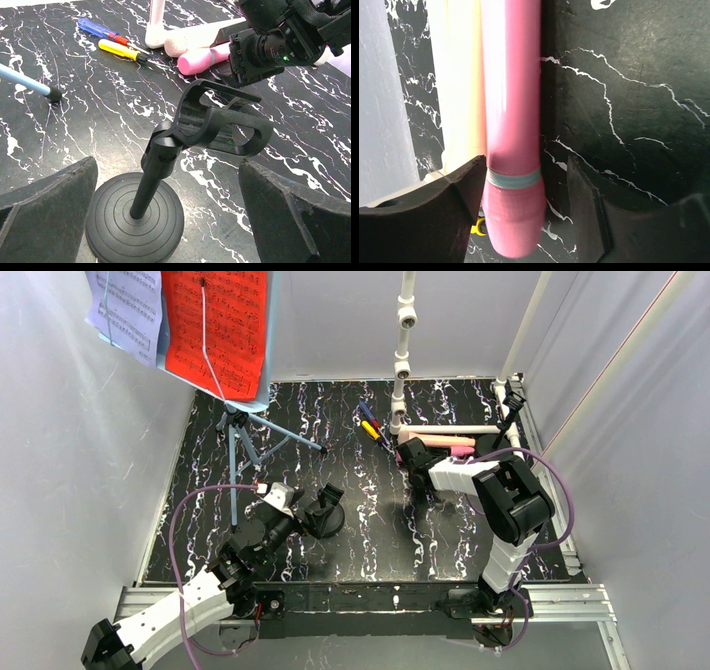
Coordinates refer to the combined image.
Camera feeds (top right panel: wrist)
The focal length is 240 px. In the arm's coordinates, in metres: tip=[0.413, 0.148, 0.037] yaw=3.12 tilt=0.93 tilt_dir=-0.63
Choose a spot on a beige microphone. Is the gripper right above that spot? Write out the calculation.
Beige microphone: at (461, 82)
Where the gripper would land: (527, 160)
Error right in the image ≈ -0.052 m
Error up in the image ≈ 0.044 m
Image right, in the arm's axes = (cos(yaw), sin(yaw)) = (cos(3.12), sin(3.12)) = (-1.000, 0.022)
Image up, in the arm's axes = (-sin(yaw), cos(yaw)) = (-0.022, -1.000)
Move = error right × image right + error up × image up = -0.052 × (-1.000, 0.022) + 0.044 × (-0.022, -1.000) = (0.051, -0.045) m
Target = tip + move = (0.413, 0.148) + (0.051, -0.045) = (0.464, 0.103) m
Length of the move = √(0.051² + (-0.045)²) = 0.068 m
Lined up (within 0.02 m)? 0.068 ≥ 0.02, so no
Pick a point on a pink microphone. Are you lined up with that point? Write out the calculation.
Pink microphone: at (510, 82)
Where the gripper would land: (527, 160)
Error right in the image ≈ -0.009 m
Error up in the image ≈ 0.048 m
Image right, in the arm's axes = (cos(yaw), sin(yaw)) = (cos(3.12), sin(3.12)) = (-1.000, 0.022)
Image up, in the arm's axes = (-sin(yaw), cos(yaw)) = (-0.022, -1.000)
Move = error right × image right + error up × image up = -0.009 × (-1.000, 0.022) + 0.048 × (-0.022, -1.000) = (0.008, -0.048) m
Target = tip + move = (0.413, 0.148) + (0.008, -0.048) = (0.421, 0.100) m
Length of the move = √(0.008² + (-0.048)²) = 0.049 m
Lined up (within 0.02 m)? 0.049 ≥ 0.02, so no
